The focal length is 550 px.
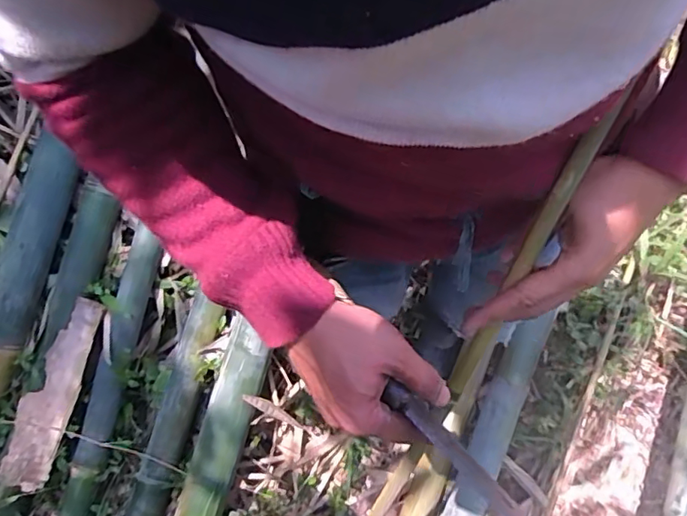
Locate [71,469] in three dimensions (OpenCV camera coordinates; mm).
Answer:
(-525, 408, 1046)

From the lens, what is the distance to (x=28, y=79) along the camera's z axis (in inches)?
12.02

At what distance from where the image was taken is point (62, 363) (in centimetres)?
107.2

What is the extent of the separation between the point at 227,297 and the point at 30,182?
36.88 inches

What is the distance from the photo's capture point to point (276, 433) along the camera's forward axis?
1.11m

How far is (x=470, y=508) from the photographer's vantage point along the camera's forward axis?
98.5cm

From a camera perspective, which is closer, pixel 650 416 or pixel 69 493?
pixel 69 493

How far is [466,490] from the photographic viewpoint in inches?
39.46

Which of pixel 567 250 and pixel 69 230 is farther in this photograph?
pixel 69 230

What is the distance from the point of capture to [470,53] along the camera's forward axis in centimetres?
22.3

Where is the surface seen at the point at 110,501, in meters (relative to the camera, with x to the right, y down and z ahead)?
(-0.468, 0.490, 1.088)

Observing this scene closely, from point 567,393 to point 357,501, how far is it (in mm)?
474

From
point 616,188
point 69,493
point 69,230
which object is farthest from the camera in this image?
point 69,230

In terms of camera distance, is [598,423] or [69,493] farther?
[598,423]

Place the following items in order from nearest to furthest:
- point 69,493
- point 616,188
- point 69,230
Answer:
point 616,188, point 69,493, point 69,230

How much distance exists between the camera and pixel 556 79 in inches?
10.00

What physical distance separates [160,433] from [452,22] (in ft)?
3.46

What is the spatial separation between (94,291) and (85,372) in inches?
6.31

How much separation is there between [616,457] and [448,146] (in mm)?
1111

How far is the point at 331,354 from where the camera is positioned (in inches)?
13.80

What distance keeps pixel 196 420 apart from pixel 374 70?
103.2 cm

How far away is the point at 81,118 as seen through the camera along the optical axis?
307 mm

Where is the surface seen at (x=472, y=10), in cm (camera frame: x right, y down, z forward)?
(4.7, -9.0, 20.2)
